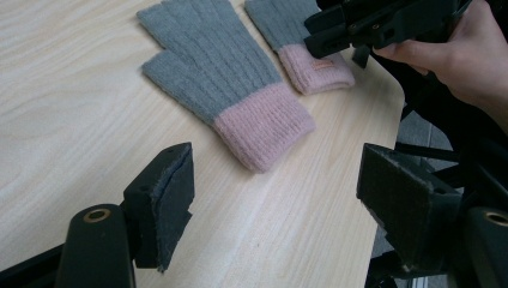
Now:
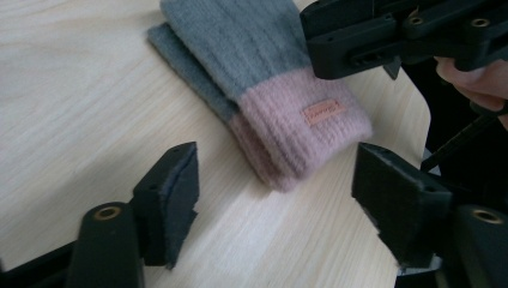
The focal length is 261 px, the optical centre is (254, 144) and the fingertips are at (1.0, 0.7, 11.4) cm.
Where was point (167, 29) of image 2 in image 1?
[156, 62]
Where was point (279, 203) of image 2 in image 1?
[262, 182]
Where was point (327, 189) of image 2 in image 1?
[304, 168]
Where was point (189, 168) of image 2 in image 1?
[184, 169]
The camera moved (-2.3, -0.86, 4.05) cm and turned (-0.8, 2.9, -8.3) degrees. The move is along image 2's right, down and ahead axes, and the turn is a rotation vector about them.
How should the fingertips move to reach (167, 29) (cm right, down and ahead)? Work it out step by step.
In image 1: (156, 62)
Lens distortion: small
Corrected for the turn = (156, 62) rotated by (0.8, -2.9, 8.3) degrees = (154, 42)
Shift in x = 154 - 167 = -13 px
Pixels from centre = 154 - 254 = -100 px
Depth = (focal length · move right - pixels from centre · move ahead) / shift = (261 · (-2.3) - (-100) · 4.05) / (-13) = (-600.3 - (-405)) / (-13) = -195.3 / (-13) = 15.0 cm
Right of the camera = (x - centre x) · depth / focal length = (167 - 254) · 15.0 / 261 = -5.0 cm
Down from the camera = (y - centre y) · depth / focal length = (29 - 144) · 15.0 / 261 = -6.6 cm
Offset = (right, down, depth) - fingertips = (-5.0, -6.6, 15.0) - (1.0, 0.7, 11.4) = (-6.0, -7.3, 3.6) cm
Between the fingers? no
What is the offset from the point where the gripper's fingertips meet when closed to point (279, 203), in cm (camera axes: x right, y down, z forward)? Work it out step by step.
In image 1: (262, 182)
Lens distortion: small
Corrected for the turn = (262, 182) rotated by (0.8, -2.9, 8.3) degrees = (244, 178)
Shift in x = 244 - 279 = -35 px
Pixels from centre = 244 - 254 = -10 px
Depth = (focal length · move right - pixels from centre · move ahead) / shift = (261 · (-2.3) - (-10) · 4.05) / (-35) = (-600.3 - (-40.5)) / (-35) = -559.8 / (-35) = 16.0 cm
Right of the camera = (x - centre x) · depth / focal length = (279 - 254) · 16.0 / 261 = 1.5 cm
Down from the camera = (y - centre y) · depth / focal length = (203 - 144) · 16.0 / 261 = 3.6 cm
Offset = (right, down, depth) - fingertips = (1.5, 3.6, 16.0) - (1.0, 0.7, 11.4) = (0.5, 2.9, 4.6) cm
Between the fingers? no
